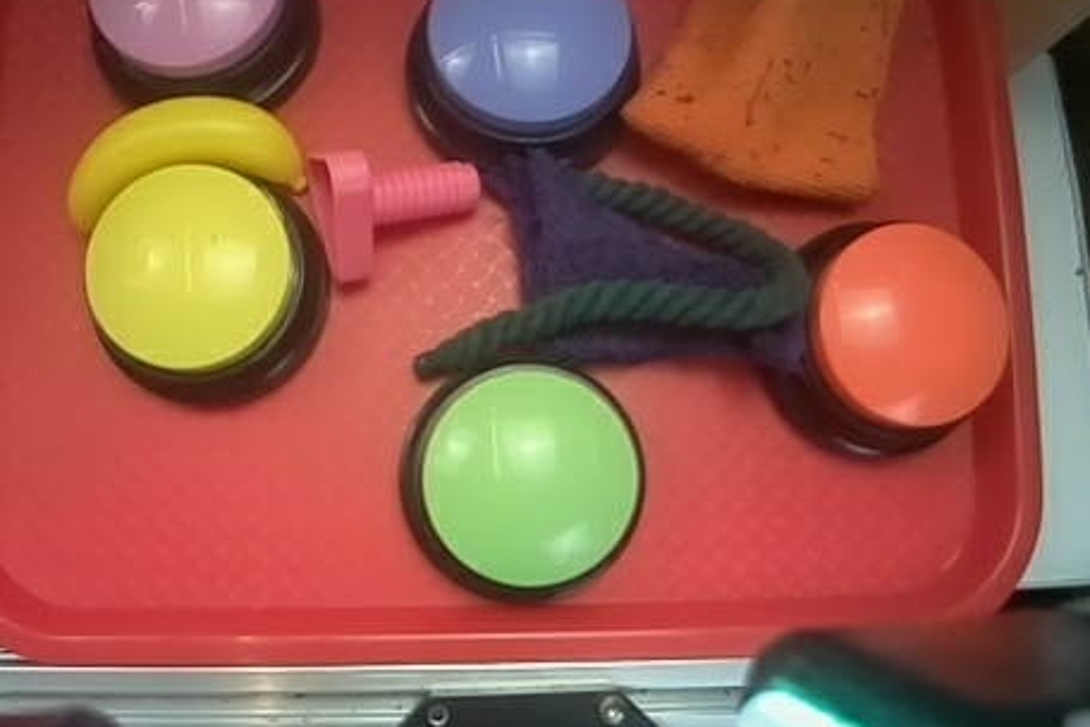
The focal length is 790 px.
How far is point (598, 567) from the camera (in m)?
0.271
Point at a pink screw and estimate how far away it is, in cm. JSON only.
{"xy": [383, 202], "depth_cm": 27.8}
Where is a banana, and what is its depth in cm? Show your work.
Location: (190, 139)
Edges: (73, 175), (289, 135)
Span in the image = √((289 - 73)² + (175 - 135)²) = 220 px
True span ≈ 8.2 cm
Distance = focal length · true span / span in the image = 790 · 8.2 / 220 = 29.4 cm
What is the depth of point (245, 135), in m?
0.277
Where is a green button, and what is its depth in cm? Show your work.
Location: (524, 479)
Edges: (402, 481), (644, 481)
Span in the image = 644 - 402 = 242 px
True span ≈ 8.3 cm
Distance = focal length · true span / span in the image = 790 · 8.3 / 242 = 27.1 cm
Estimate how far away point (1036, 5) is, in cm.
26.7
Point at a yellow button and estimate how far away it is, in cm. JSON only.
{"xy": [194, 276], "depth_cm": 27.0}
